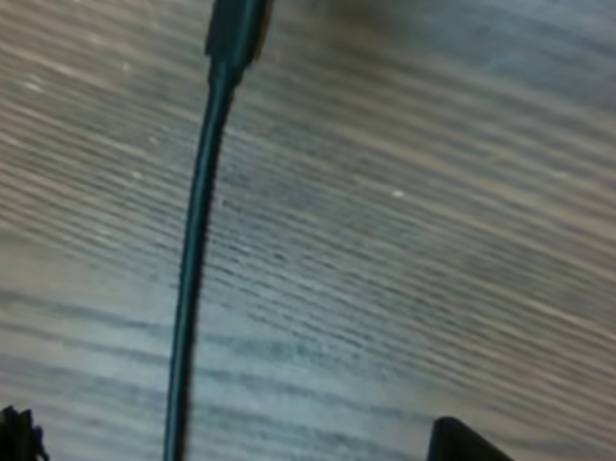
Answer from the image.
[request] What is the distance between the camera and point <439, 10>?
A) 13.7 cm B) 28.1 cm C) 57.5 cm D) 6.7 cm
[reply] A
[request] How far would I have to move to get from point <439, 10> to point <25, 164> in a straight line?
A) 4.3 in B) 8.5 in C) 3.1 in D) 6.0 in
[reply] A
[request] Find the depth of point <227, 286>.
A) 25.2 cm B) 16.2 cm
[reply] B
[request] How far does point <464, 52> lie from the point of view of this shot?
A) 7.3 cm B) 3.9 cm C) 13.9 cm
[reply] C
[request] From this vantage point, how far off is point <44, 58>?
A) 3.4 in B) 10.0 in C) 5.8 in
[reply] C
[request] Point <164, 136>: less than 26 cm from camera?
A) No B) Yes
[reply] B
